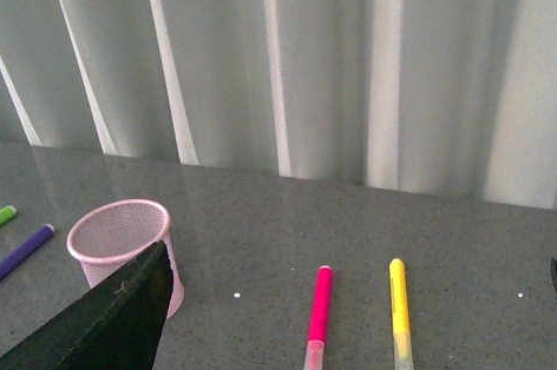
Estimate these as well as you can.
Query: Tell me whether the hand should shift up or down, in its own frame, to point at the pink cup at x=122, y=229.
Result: Down.
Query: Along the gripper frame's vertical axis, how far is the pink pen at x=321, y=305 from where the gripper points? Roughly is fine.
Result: Down: 29 cm.
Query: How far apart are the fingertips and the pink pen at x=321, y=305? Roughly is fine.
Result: 38 cm.
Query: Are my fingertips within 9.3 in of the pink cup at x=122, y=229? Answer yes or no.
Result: No.
